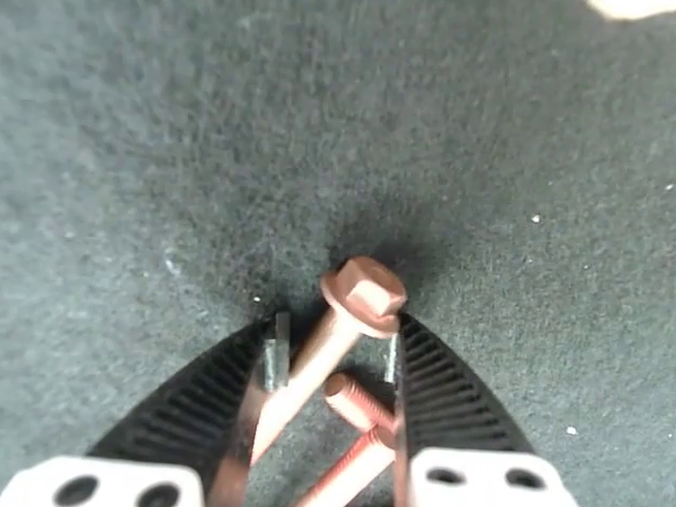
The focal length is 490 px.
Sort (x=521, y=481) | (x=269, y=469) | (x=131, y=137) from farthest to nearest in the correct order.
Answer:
(x=269, y=469) → (x=131, y=137) → (x=521, y=481)

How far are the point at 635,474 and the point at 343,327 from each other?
18.3cm

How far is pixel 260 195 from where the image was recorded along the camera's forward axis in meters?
0.133

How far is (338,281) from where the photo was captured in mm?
138

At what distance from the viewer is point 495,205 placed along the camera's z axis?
0.148 meters

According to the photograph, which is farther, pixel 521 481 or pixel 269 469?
pixel 269 469

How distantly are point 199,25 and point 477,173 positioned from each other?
8.4 cm

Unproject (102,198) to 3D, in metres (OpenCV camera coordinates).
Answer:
(-0.061, -0.014, 0.124)

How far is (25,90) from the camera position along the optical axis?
10.9 cm

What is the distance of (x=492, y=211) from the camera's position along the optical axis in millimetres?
149

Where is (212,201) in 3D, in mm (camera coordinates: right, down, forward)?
(-34, -14, 131)

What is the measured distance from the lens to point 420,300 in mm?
159

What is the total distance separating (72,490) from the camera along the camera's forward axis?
0.073 metres

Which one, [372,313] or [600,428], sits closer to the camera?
[372,313]

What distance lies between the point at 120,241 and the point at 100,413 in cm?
6.2

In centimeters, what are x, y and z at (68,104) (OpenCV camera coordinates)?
(-6.3, -3.5, 11.3)

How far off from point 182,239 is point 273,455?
9.1 centimetres

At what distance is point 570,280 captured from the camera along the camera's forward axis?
16.7 cm

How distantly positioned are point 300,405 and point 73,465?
0.264 ft

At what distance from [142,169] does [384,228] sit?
2.70 inches

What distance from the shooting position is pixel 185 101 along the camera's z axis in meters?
0.118

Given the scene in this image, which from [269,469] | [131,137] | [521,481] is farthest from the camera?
[269,469]

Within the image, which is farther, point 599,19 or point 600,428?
point 600,428
